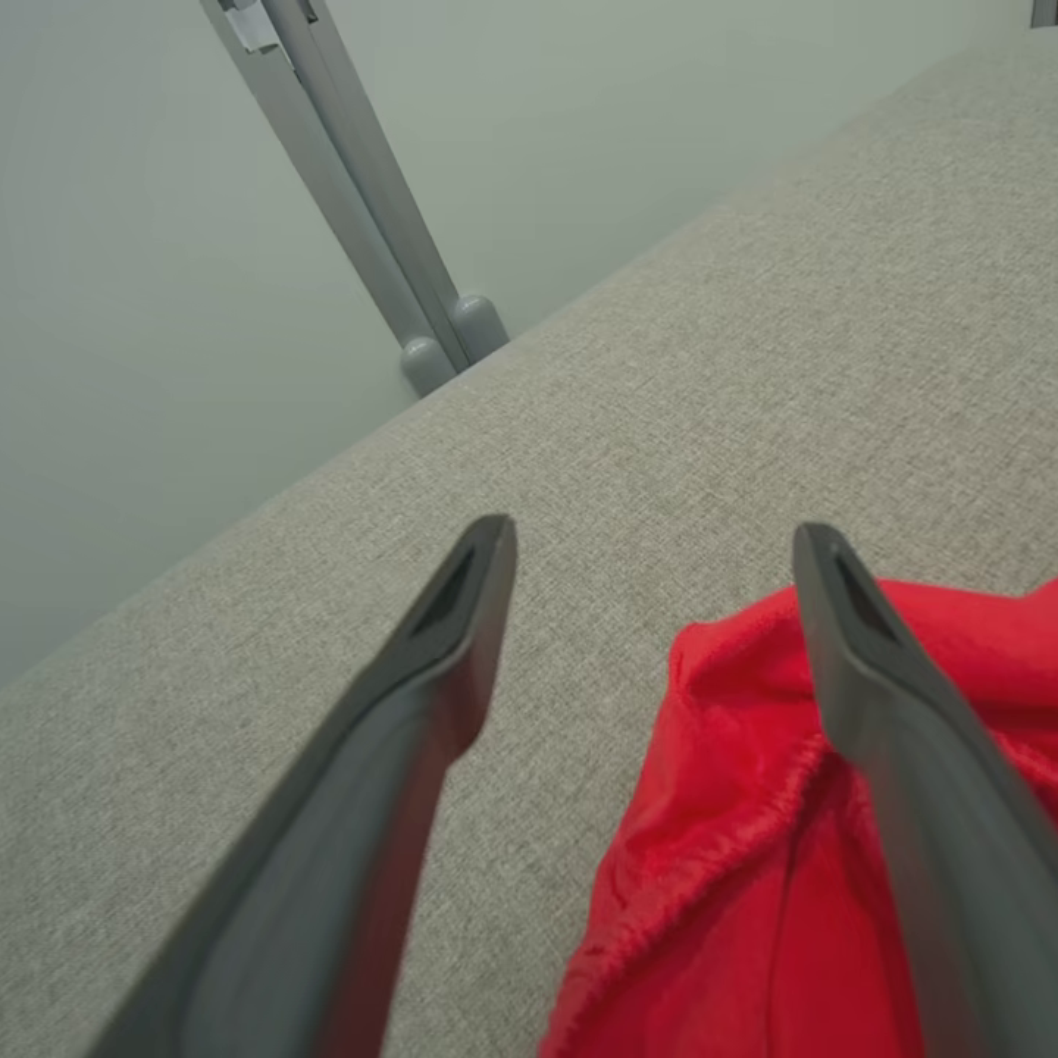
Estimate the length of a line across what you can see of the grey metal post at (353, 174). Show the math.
Actual span ~ 6.7 cm
Endpoints: (313, 198), (392, 153)
Span in pixels = sqrt((392 - 313)**2 + (198 - 153)**2) = 91 px
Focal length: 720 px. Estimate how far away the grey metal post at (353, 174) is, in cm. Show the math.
Distance = focal length * actual span / span in pixels = 720 * 6.7 / 91 = 53.0 cm
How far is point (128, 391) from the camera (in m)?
0.445
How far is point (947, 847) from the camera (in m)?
0.065
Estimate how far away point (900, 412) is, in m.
0.228
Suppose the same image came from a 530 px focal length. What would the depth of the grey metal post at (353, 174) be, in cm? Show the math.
Distance = focal length * actual span / span in pixels = 530 * 6.7 / 91 = 39.0 cm
